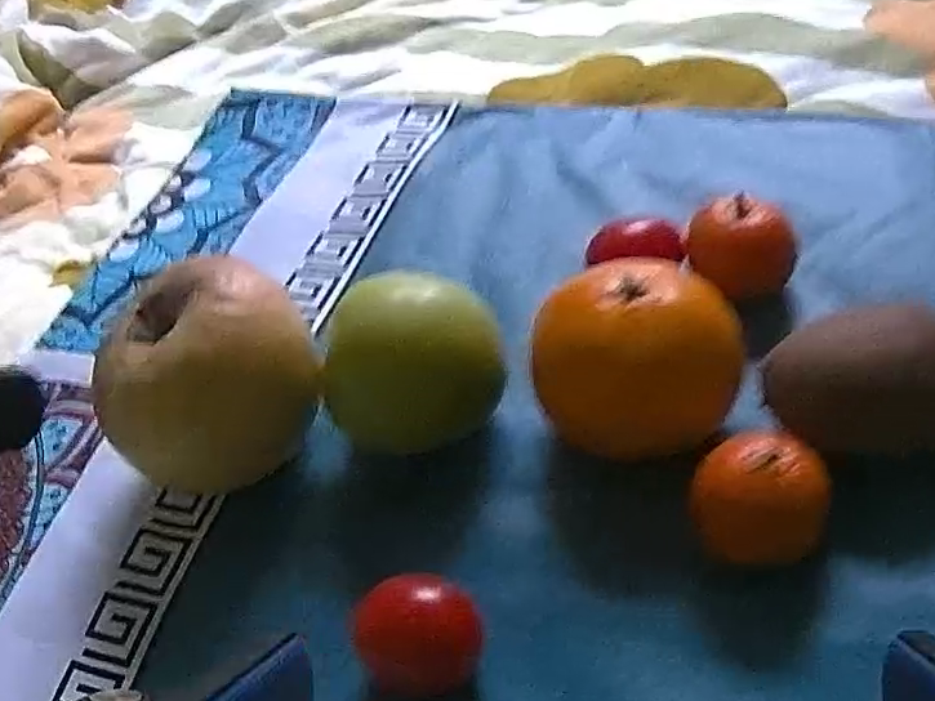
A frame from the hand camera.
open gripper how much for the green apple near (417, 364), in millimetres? Approximately 52 mm.
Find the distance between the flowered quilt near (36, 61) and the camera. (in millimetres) Approximately 937 mm.
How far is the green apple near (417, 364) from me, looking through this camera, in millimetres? Approximately 269 mm.
